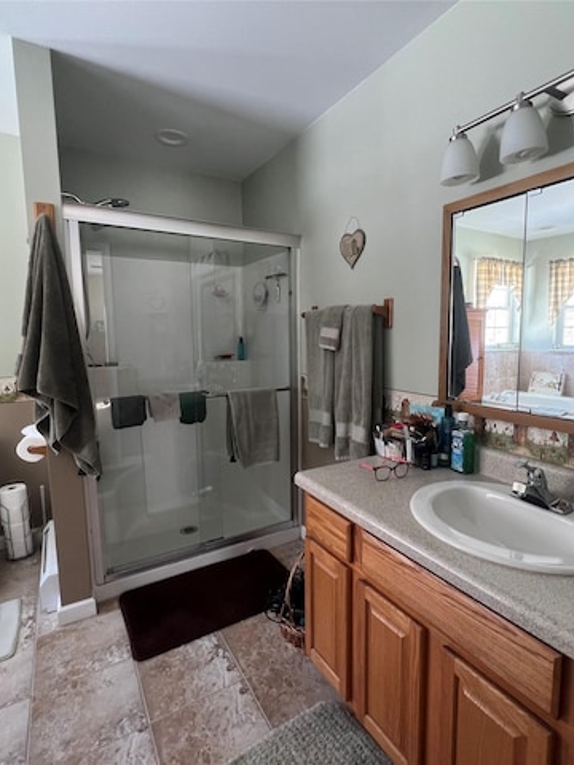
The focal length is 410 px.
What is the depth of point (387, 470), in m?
1.49
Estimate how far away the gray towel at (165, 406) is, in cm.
234.5
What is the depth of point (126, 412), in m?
2.19
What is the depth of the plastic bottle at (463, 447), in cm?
146.9
